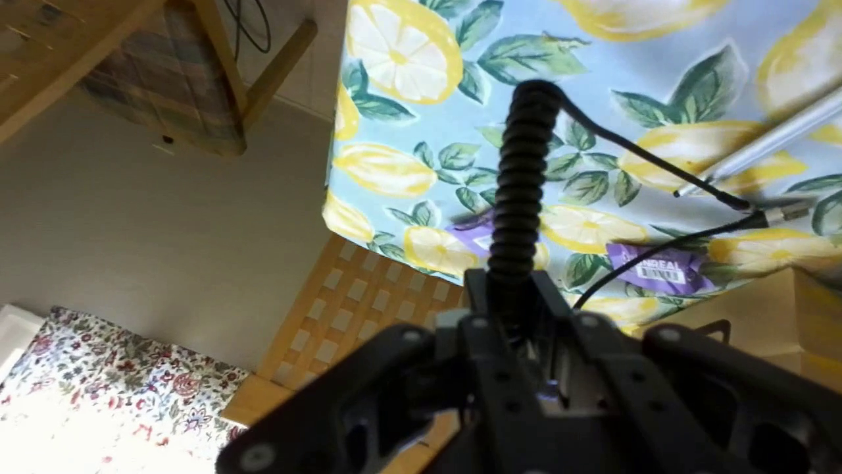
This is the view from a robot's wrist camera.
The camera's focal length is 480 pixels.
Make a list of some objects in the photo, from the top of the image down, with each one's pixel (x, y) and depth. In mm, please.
1. plaid seat cushion: [168, 76], 831 mm
2. silver metal rod: [820, 112], 225 mm
3. purple snack wrapper: [475, 232], 402 mm
4. purple snack wrapper: [669, 271], 353 mm
5. wooden chair: [352, 292], 881 mm
6. cardboard box: [786, 318], 304 mm
7. floral curtain: [89, 394], 1005 mm

